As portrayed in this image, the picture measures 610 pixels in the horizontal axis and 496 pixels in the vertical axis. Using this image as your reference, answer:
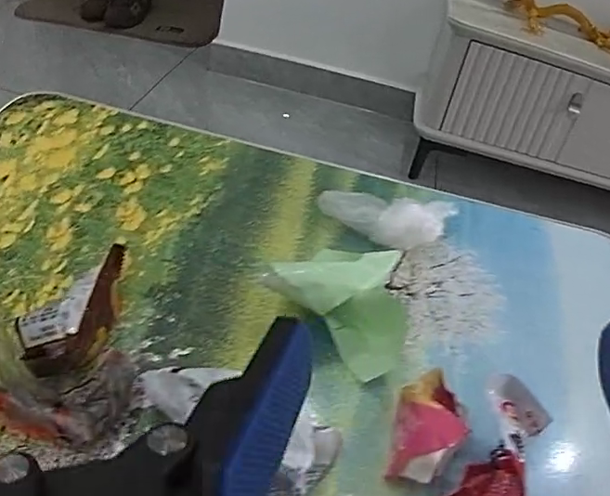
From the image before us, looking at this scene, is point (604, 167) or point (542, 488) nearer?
point (542, 488)

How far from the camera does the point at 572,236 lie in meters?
0.452

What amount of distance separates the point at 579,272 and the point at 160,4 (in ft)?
6.286

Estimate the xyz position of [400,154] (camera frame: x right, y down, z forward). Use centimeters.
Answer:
(24.1, -23.6, 141.9)

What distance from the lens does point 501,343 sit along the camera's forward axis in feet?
1.154

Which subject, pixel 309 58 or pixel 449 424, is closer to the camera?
pixel 449 424

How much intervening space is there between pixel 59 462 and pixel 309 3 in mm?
1406

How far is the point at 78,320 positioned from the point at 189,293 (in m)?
0.093

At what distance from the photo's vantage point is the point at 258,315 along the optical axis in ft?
1.135

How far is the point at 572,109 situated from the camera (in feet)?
3.726

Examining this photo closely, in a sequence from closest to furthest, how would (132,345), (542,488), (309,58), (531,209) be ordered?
(542,488), (132,345), (531,209), (309,58)

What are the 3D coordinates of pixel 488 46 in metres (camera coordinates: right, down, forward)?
(0.375, -0.420, 1.093)

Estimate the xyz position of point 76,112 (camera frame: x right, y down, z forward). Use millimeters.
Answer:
(-212, -112, 477)

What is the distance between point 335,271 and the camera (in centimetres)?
32.2

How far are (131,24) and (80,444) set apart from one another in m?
1.761

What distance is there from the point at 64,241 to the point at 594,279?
0.396m

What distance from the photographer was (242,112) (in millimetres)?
1452

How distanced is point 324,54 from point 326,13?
0.118m

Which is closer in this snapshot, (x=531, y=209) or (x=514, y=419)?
(x=514, y=419)

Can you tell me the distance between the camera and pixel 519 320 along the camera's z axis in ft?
1.211

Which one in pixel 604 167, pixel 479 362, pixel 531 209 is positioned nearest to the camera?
pixel 479 362

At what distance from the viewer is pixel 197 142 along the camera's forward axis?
0.473m

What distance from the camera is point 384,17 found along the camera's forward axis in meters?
1.404
